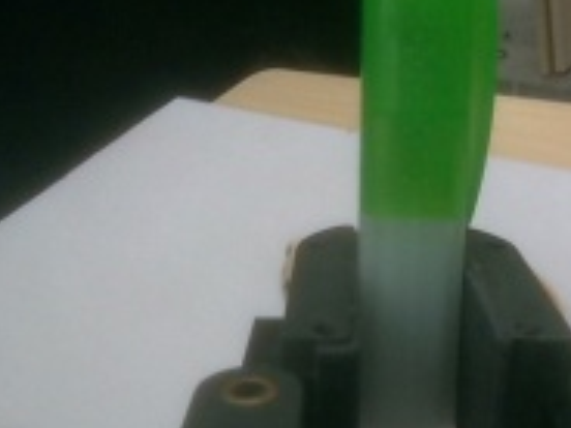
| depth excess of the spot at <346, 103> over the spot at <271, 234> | 5.7 inches. |
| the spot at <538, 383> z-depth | 2.8 inches. |
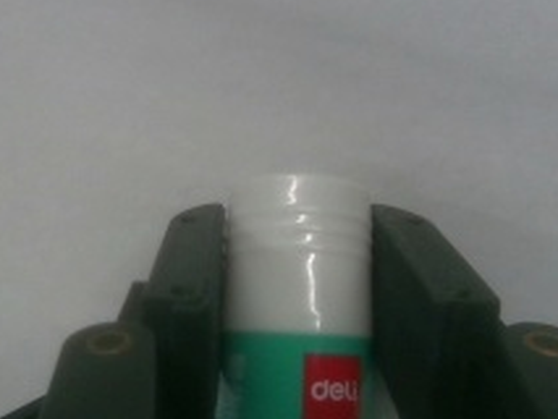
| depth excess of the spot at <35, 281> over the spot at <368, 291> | 1.0 inches. |
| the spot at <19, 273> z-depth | 4.5 inches. |
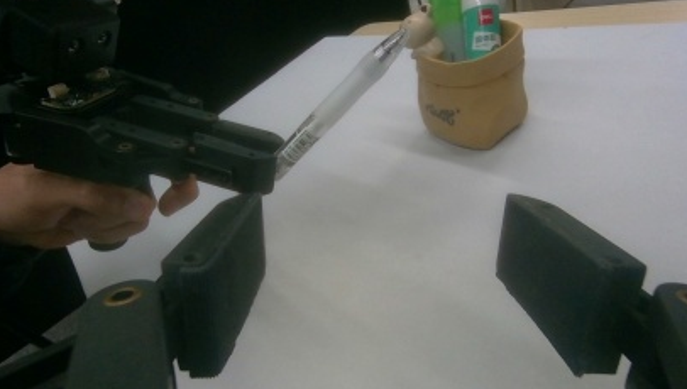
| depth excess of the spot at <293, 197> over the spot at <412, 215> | 2.7 inches. |
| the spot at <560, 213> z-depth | 3.4 inches. |
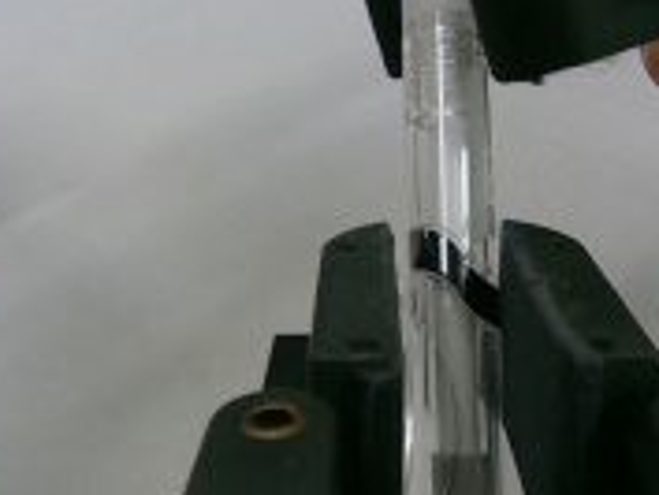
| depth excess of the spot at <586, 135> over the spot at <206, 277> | 3.2 inches. |
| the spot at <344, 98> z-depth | 12.9 inches. |
